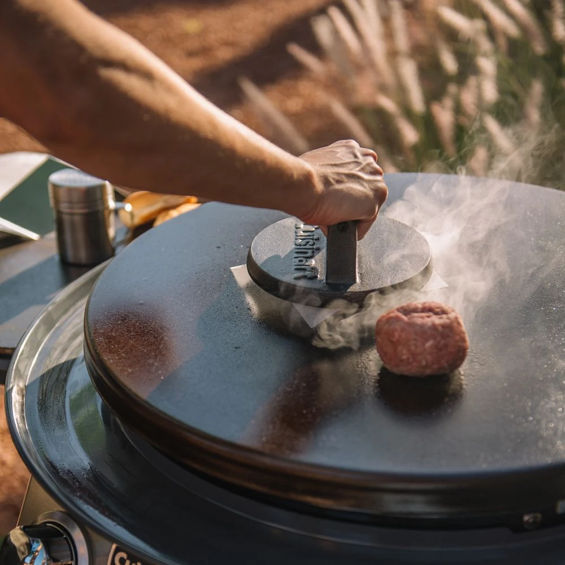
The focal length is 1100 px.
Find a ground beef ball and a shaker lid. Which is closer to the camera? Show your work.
Ground beef ball: at (421, 339), depth ≈ 78.9 cm
Shaker lid: at (78, 191), depth ≈ 118.9 cm
Comparison: 78.9 < 118.9
Closer: ground beef ball
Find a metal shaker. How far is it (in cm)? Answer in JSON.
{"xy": [84, 217], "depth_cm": 121.0}
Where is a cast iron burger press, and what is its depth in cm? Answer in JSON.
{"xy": [337, 260], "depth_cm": 87.0}
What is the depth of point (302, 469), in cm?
74.6
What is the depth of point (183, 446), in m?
0.781
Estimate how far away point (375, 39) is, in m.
1.323
